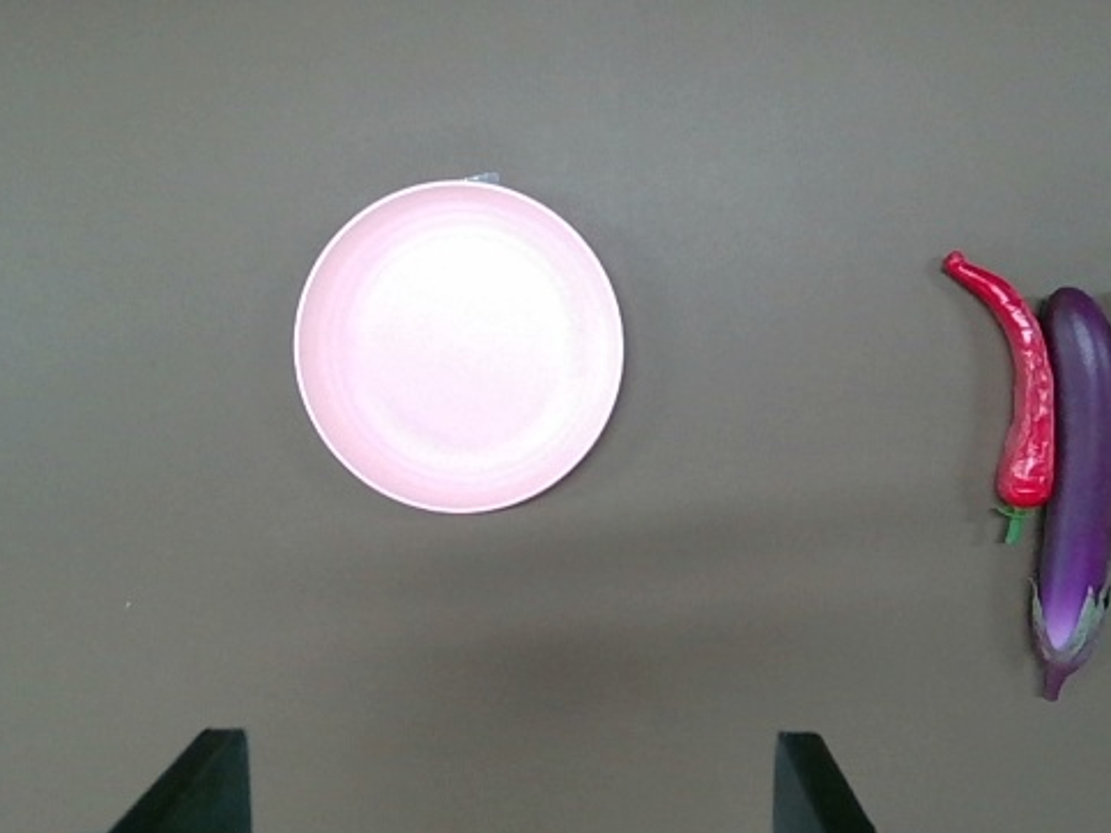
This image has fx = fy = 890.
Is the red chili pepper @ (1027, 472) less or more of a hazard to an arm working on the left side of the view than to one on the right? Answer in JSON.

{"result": "less"}

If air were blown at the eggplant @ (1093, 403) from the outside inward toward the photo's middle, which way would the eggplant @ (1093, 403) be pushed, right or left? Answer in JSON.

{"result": "left"}

